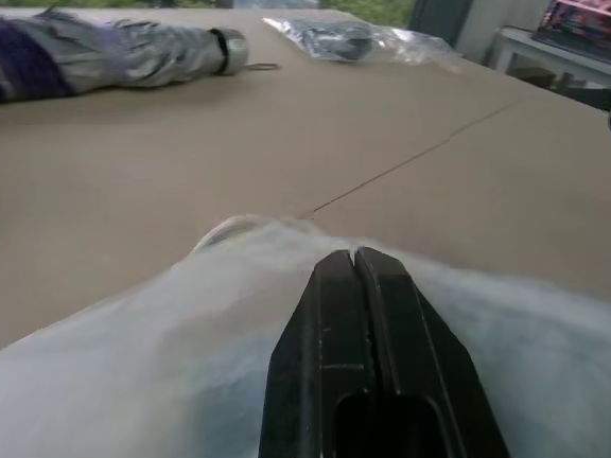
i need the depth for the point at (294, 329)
0.070 meters.

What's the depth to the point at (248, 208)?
0.210 meters.

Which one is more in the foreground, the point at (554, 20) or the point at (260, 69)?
The point at (260, 69).

